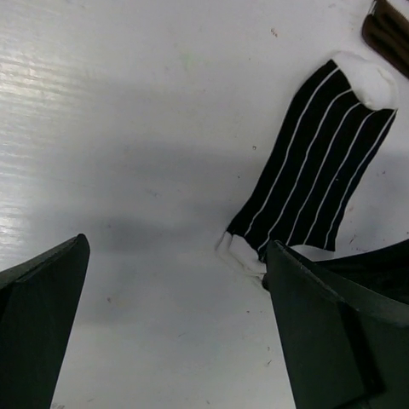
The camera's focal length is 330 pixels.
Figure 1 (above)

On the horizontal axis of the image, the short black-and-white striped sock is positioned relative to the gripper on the right.
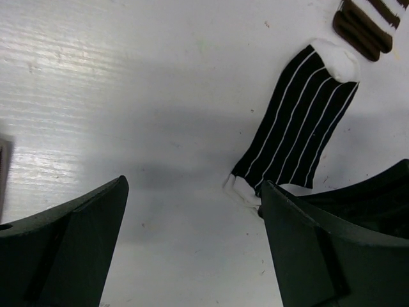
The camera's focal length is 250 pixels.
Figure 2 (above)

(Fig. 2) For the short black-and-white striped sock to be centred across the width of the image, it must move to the left.
